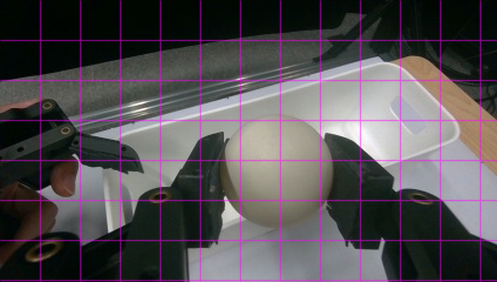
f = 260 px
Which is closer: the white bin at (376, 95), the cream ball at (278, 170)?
cream ball

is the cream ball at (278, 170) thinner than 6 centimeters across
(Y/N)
Y.

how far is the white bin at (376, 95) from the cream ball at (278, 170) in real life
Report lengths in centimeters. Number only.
24.0

